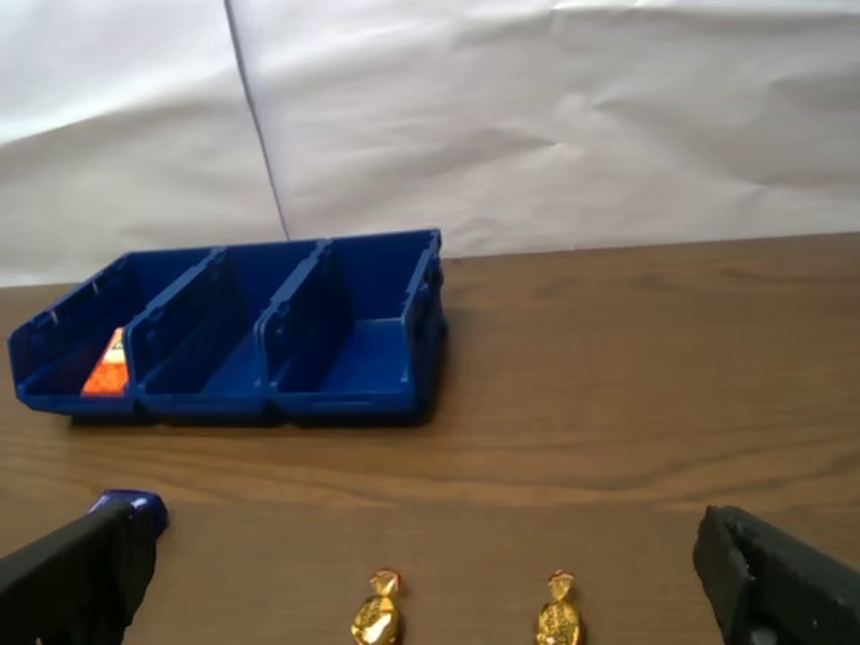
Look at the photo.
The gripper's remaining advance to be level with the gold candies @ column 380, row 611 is 9.9cm.
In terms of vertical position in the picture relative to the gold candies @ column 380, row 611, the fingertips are further up.
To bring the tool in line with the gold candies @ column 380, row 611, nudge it left.
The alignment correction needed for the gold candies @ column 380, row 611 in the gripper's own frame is 2.5cm to the left and 16.5cm down.
